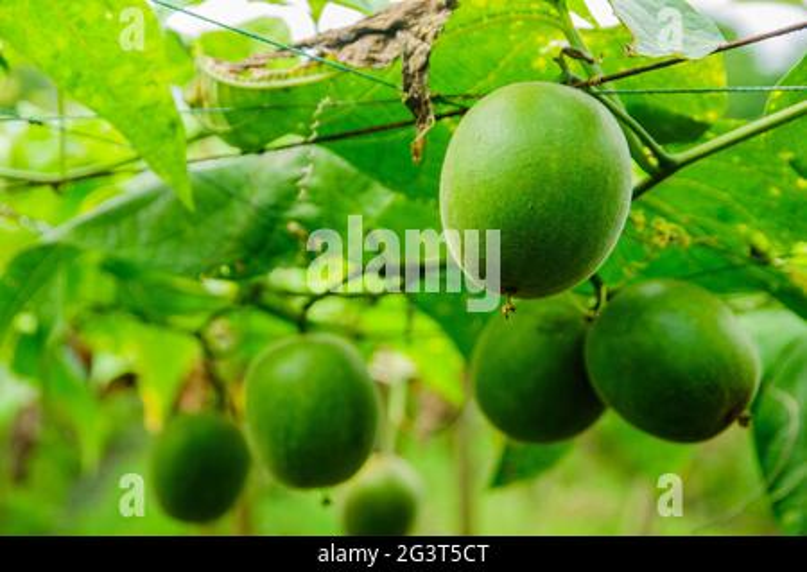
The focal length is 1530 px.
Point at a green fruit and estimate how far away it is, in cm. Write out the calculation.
Position in the image: (538, 185)
Edges: (535, 83), (542, 294)
Size in the image = sqrt((542 - 535)^2 + (294 - 83)^2) = 211 px
Physical size: about 6.1 cm
Depth = focal length * physical size / size in the image = 1530 * 6.1 / 211 = 44.2 cm
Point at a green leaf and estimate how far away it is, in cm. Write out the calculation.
Position in the image: (230, 216)
Edges: (51, 241), (388, 190)
Size in the image = sqrt((388 - 51)^2 + (241 - 190)^2) = 341 px
Physical size: about 13.6 cm
Depth = focal length * physical size / size in the image = 1530 * 13.6 / 341 = 61.0 cm
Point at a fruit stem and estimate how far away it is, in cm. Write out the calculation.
Position in the image: (639, 131)
Edges: (596, 92), (671, 165)
Size in the image = sqrt((671 - 596)^2 + (165 - 92)^2) = 105 px
Physical size: about 3.4 cm
Depth = focal length * physical size / size in the image = 1530 * 3.4 / 105 = 49.5 cm
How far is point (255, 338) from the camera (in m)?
0.80
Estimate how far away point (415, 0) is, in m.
0.46
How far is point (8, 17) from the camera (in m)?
0.48
